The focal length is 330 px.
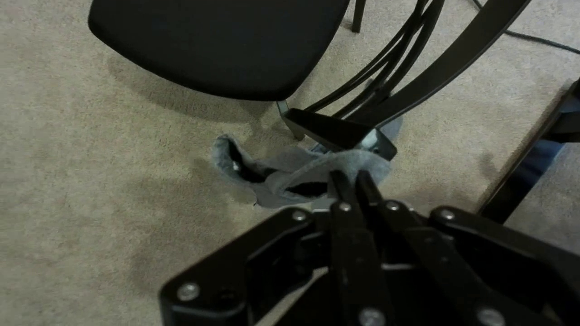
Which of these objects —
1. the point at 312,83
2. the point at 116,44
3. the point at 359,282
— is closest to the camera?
the point at 359,282

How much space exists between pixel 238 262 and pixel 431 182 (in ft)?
3.650

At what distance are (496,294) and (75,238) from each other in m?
1.333

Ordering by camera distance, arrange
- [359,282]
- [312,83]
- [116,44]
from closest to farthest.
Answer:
[359,282] → [116,44] → [312,83]

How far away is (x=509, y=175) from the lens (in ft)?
3.390

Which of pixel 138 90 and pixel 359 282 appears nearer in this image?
pixel 359 282

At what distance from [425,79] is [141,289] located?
119.5cm

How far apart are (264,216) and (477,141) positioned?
743mm

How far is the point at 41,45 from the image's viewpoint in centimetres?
108.5

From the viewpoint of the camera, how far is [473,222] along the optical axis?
116 mm

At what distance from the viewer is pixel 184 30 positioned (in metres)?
0.610

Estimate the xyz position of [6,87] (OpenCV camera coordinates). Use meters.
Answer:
(-0.941, -0.251, 1.094)

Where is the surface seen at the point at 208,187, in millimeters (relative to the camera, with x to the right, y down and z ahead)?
(-280, 78, 1114)

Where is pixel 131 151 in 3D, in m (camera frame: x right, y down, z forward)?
(-0.537, -0.043, 1.108)

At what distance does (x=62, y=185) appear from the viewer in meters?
1.118

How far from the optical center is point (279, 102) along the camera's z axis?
27.33 inches

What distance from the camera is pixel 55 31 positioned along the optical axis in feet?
3.550

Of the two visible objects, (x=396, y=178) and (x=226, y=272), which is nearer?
(x=226, y=272)

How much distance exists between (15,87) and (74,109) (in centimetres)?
20.3

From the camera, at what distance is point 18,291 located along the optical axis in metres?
1.149

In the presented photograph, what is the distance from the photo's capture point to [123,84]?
1.093m

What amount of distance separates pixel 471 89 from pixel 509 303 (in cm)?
117.2

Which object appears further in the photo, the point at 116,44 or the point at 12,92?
the point at 12,92
